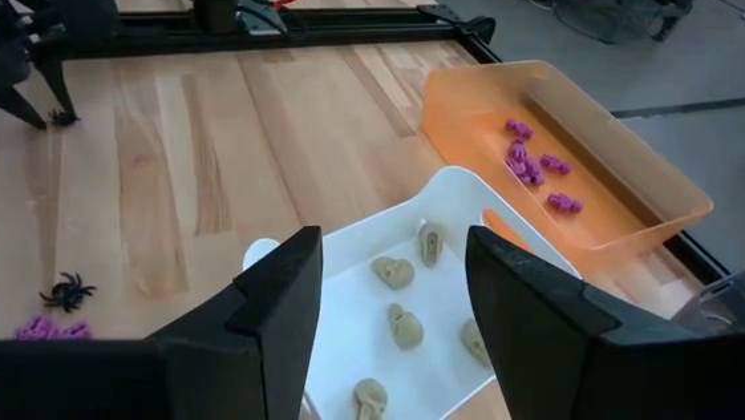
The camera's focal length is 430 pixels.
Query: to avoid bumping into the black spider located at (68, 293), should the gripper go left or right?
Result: Right.
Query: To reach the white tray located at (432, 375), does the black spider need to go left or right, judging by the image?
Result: Right.
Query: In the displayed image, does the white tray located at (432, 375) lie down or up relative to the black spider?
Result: Down.
